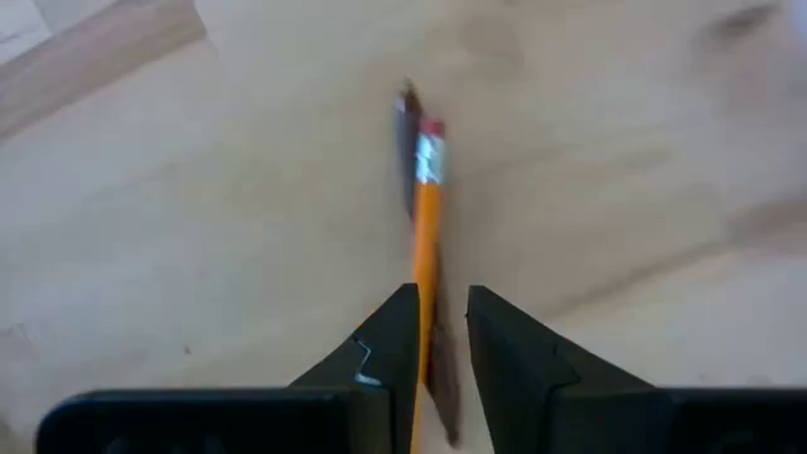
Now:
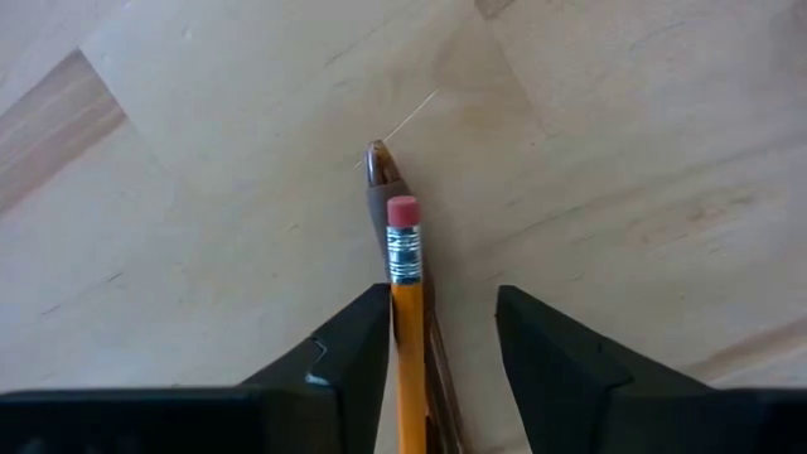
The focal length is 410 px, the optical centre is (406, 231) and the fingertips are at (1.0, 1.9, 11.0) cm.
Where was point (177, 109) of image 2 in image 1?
[252, 32]
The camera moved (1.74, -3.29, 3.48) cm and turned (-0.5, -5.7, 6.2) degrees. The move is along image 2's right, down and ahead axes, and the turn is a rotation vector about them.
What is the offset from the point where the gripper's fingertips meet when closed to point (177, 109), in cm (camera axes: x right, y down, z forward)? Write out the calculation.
Same point in image 1: (252, 32)
Lens distortion: small
With the camera's turn undone = (252, 32) rotated by (0.5, 5.7, -6.2) degrees = (277, 50)
Disparity in x = 277 − 177 = 100 px
Pixels from centre = 277 − 406 = -129 px
Depth = (focal length × move right − pixels from centre × move ahead) / disparity = (410 × 1.74 − (-129) × 3.48) / 100 = (713.4 − (-448.92)) / 100 = 1162.32 / 100 = 11.6 cm
Right of the camera = (x − centre x) × depth / focal length = (177 − 406) × 11.6 / 410 = -6.5 cm
Down from the camera = (y − centre y) × depth / focal length = (109 − 231) × 11.6 / 410 = -3.5 cm
From the fingertips = (right, down, depth) − fingertips = (-6.5, -3.5, 11.6) − (1.0, 1.9, 11.0) = (-7.5, -5.4, 0.6) cm
Between the fingers? no
